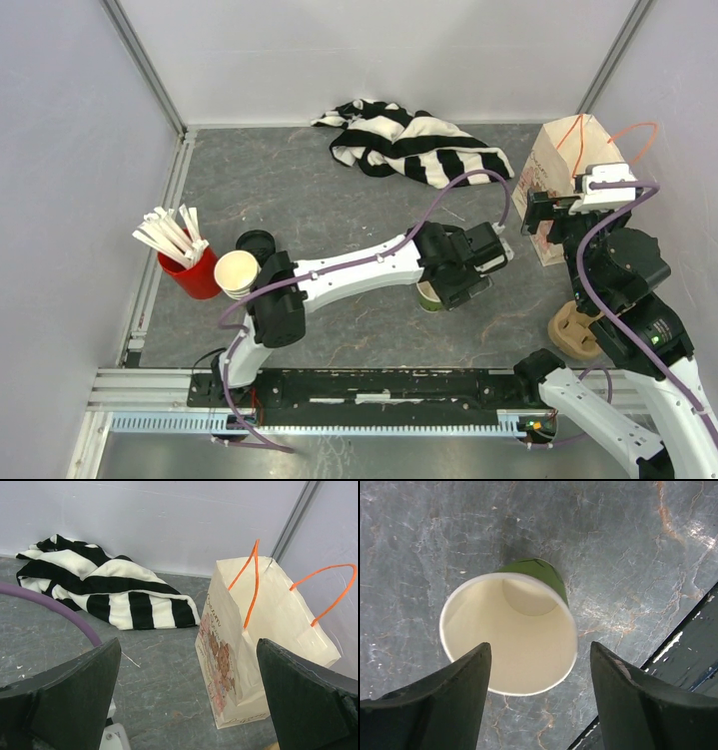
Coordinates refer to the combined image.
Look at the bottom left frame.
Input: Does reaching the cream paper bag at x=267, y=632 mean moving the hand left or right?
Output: right
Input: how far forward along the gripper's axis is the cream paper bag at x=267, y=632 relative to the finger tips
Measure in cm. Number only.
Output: 17.4
